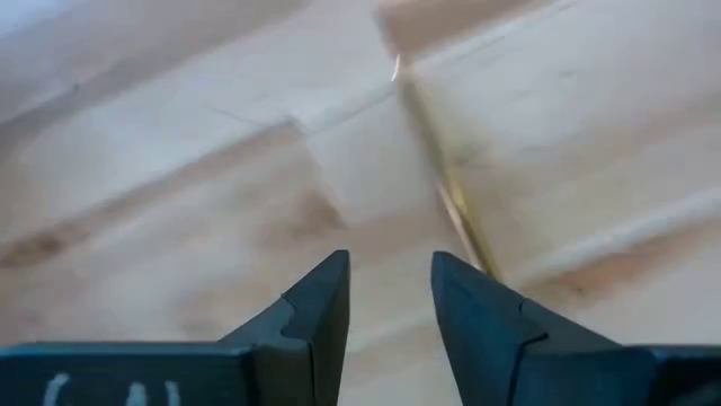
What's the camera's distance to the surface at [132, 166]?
about 12.8 centimetres
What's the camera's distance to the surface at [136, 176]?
about 12.8 centimetres
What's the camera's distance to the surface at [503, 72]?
about 12.3 centimetres
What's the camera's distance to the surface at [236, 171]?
about 12.9 centimetres
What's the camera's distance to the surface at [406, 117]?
about 12.5 centimetres
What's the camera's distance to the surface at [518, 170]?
about 12.8 centimetres
